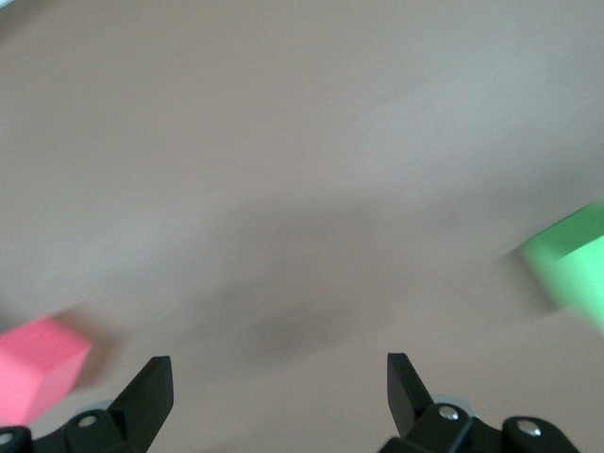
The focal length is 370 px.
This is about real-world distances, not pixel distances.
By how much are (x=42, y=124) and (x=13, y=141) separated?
0.04 meters

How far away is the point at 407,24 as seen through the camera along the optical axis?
28.7 cm

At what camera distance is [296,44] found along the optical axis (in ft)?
0.99

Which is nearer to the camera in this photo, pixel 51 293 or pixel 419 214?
pixel 419 214

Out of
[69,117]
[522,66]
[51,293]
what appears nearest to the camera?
[522,66]

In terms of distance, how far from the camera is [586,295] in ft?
0.82

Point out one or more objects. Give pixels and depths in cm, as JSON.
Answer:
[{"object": "green block", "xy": [571, 265], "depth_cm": 24.6}]

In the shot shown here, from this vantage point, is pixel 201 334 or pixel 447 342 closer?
pixel 447 342

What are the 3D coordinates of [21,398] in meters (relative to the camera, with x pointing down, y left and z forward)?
(0.148, 0.245, 0.314)

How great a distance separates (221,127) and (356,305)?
0.642 feet

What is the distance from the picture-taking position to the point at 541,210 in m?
0.29

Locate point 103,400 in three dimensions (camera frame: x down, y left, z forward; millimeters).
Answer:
(178, 207, 373)

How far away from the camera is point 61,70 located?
0.33m

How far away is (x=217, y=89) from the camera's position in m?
0.31

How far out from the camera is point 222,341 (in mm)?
346

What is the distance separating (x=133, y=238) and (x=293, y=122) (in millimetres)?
184

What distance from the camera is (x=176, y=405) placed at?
0.36 m

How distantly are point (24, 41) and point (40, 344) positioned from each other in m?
0.28
